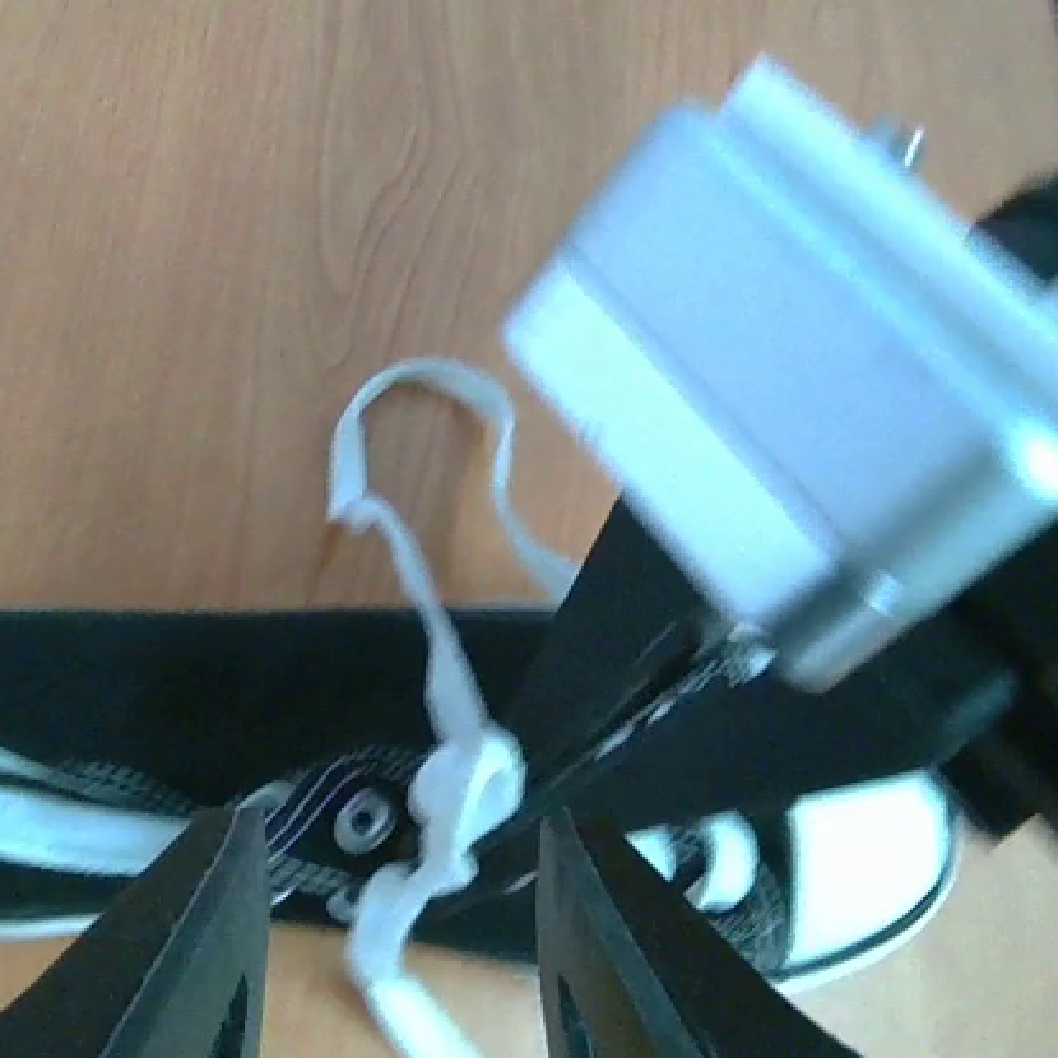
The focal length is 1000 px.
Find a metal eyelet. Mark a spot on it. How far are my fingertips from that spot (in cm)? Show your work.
Where the fingertips would meet: pixel (405, 874), depth: about 9.5 cm
Metal eyelet: pixel (365, 822), depth: about 17.5 cm
Ahead = object depth - fingertip depth = 17.5 - 9.5 = 8.0 cm
Right of the fingertips: about -0.6 cm
Down from the fingertips: about 1.9 cm
Total distance = sqrt(ahead^2 + right^2 + down^2) = sqrt(8.0^2 + (-0.6)^2 + 1.9^2) = 8.2 cm
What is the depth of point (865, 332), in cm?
6.8
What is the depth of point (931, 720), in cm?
11.3
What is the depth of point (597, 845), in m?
0.084
